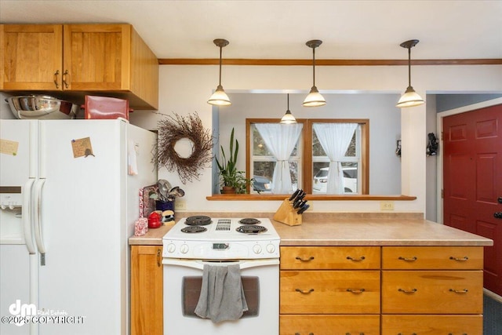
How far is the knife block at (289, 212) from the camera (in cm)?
211.3
